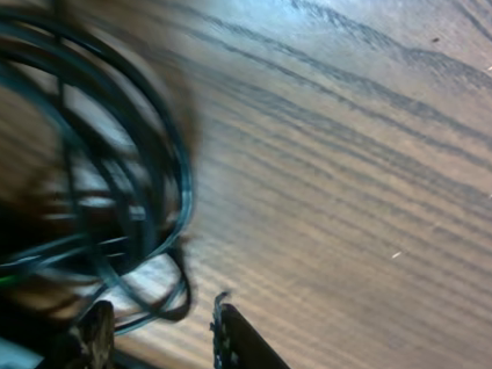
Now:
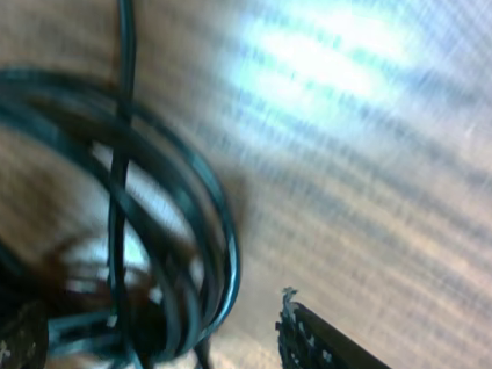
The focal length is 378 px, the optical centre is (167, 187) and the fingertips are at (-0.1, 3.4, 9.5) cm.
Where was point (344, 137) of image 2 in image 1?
[278, 29]
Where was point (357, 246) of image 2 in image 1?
[307, 139]
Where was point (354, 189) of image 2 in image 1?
[296, 82]
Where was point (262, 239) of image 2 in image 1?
[216, 145]
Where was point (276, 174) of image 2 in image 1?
[219, 76]
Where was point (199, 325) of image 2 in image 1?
[156, 230]
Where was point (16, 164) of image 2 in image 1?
out of view
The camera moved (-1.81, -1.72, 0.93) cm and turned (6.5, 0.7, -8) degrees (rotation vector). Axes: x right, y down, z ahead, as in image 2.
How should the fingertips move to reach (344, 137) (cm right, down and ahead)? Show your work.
Same point in image 1: (278, 29)
Lens distortion: small
With the camera's turn undone = (278, 29) rotated by (-6.5, -0.7, 8) degrees = (286, 93)
Disparity in x = 286 - 344 = -58 px
Pixels from centre = 286 - 167 = 119 px
Depth = (focal length * move right - pixels from centre * move ahead) / disparity = (378 * (-1.81) - 119 * 0.93) / (-58) = (-684.18 - 110.67) / (-58) = -794.85 / (-58) = 13.7 cm
Right of the camera = (x - centre x) * depth / focal length = (344 - 167) * 13.7 / 378 = 6.4 cm
Down from the camera = (y - centre y) * depth / focal length = (137 - 187) * 13.7 / 378 = -1.8 cm
Offset = (right, down, depth) - fingertips = (6.4, -1.8, 13.7) - (-0.1, 3.4, 9.5) = (6.5, -5.2, 4.2) cm
Is that point where the fingertips would close? no
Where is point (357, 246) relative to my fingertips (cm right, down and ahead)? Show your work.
Same point in image 1: (307, 139)
Lens distortion: small
With the camera's turn undone = (307, 139) rotated by (-6.5, -0.7, 8) degrees = (303, 202)
Disparity in x = 303 - 357 = -54 px
Pixels from centre = 303 - 167 = 136 px
Depth = (focal length * move right - pixels from centre * move ahead) / disparity = (378 * (-1.81) - 136 * 0.93) / (-54) = (-684.18 - 126.48) / (-54) = -810.66 / (-54) = 15.0 cm
Right of the camera = (x - centre x) * depth / focal length = (357 - 167) * 15.0 / 378 = 7.5 cm
Down from the camera = (y - centre y) * depth / focal length = (246 - 187) * 15.0 / 378 = 2.3 cm
Offset = (right, down, depth) - fingertips = (7.5, 2.3, 15.0) - (-0.1, 3.4, 9.5) = (7.6, -1.1, 5.5) cm
Is that point where the fingertips would close? no
